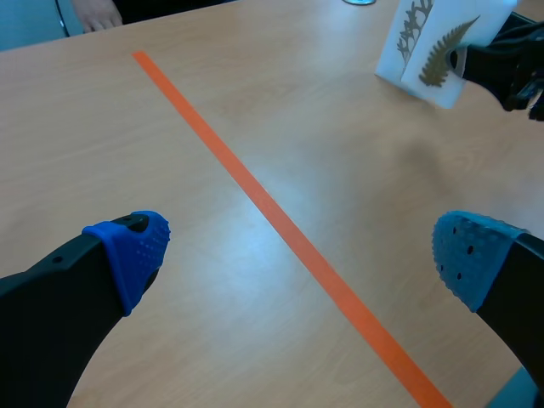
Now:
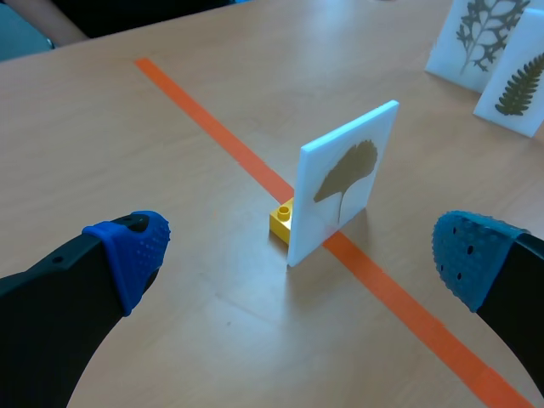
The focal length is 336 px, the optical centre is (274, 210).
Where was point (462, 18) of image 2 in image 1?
[401, 33]
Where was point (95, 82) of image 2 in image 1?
[99, 70]
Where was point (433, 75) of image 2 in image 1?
[381, 78]
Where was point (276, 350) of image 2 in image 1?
[209, 271]
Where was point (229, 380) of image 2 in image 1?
[174, 286]
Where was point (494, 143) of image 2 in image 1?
[413, 138]
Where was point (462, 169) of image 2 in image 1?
[381, 157]
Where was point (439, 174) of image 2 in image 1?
[360, 160]
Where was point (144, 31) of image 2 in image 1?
[143, 27]
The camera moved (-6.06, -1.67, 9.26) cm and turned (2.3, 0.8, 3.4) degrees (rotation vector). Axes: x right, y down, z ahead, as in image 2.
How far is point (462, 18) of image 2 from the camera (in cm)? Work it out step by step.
Same point in image 1: (401, 33)
Lens distortion: small
With the camera's turn undone = (401, 33) rotated by (-2.3, -0.8, -3.4) degrees = (383, 44)
Disparity in x = 383 - 462 = -79 px
Pixels from centre = 383 - 274 = 109 px
Depth = (focal length * move right - pixels from centre * move ahead) / disparity = (336 * (-6.06) - 109 * 9.26) / (-79) = (-2036.16 - 1009.34) / (-79) = -3045.5 / (-79) = 38.6 cm
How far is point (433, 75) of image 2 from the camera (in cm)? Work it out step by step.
Same point in image 1: (381, 78)
Lens distortion: small
With the camera's turn undone = (381, 78) rotated by (-2.3, -0.8, -3.4) degrees = (367, 88)
Disparity in x = 367 - 433 = -66 px
Pixels from centre = 367 - 274 = 93 px
Depth = (focal length * move right - pixels from centre * move ahead) / disparity = (336 * (-6.06) - 93 * 9.26) / (-66) = (-2036.16 - 861.18) / (-66) = -2897.34 / (-66) = 43.9 cm
